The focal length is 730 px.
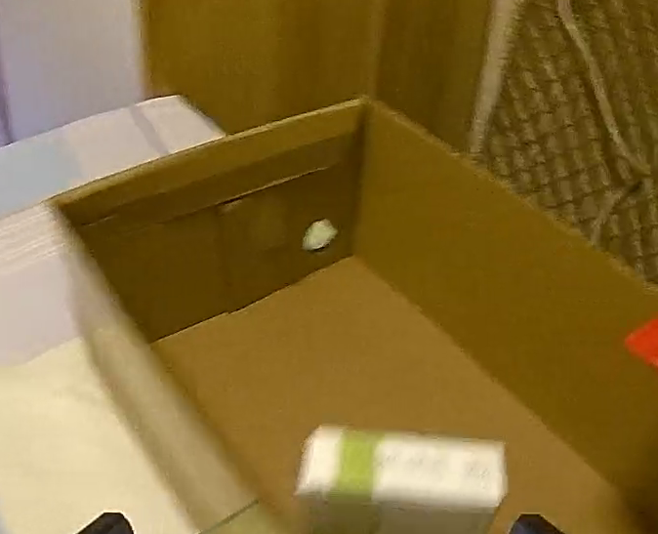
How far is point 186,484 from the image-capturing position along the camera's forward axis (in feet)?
1.036

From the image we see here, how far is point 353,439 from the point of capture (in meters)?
0.255

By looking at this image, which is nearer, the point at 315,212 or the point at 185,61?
the point at 315,212

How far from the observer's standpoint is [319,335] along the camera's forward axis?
18.58 inches

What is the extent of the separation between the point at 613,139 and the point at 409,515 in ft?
2.100

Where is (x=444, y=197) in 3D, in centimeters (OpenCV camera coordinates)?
(6.8, -4.2, 42.8)

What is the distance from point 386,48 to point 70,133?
1.335ft

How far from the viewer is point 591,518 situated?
0.371m

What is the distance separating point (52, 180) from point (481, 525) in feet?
1.613

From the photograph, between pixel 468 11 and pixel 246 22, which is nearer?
pixel 246 22

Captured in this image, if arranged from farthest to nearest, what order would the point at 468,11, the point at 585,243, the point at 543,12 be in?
the point at 468,11, the point at 543,12, the point at 585,243

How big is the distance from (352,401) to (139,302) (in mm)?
142

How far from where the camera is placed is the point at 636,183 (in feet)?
2.504

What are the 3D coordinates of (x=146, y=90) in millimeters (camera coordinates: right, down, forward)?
(-185, -184, 721)

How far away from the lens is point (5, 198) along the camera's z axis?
1.895ft

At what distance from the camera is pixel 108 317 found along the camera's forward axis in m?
0.309

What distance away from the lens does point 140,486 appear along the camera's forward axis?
1.233 ft

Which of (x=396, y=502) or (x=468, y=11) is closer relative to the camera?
(x=396, y=502)

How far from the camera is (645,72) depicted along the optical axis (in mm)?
720

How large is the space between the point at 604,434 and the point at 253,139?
10.24 inches

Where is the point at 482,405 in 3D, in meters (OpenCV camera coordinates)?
(0.094, 0.083, 0.432)

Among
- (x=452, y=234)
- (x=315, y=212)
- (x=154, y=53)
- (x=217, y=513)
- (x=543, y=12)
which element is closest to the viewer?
(x=217, y=513)

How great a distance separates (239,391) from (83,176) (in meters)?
0.283
